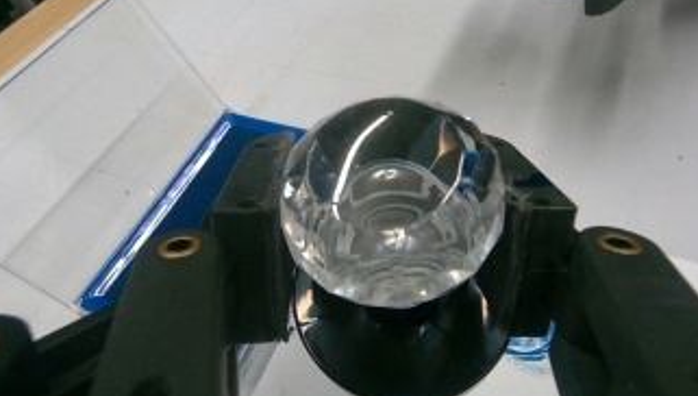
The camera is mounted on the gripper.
<question>does pixel <633, 79> sit closer to the lens than pixel <381, 51> does</question>
<answer>yes</answer>
<question>How far does the camera sit from pixel <81, 20>? A rough figure will do.</question>
<answer>22 centimetres</answer>
<question>How far is pixel <129, 116> located from pixel <66, 88>? A rough figure will do.</question>
<answer>9 centimetres</answer>
<question>So which is further, pixel <633, 44> or pixel <549, 327>?</question>
<answer>pixel <633, 44></answer>
<question>More than 50 centimetres between the camera and pixel <66, 88>?</question>
<answer>no</answer>
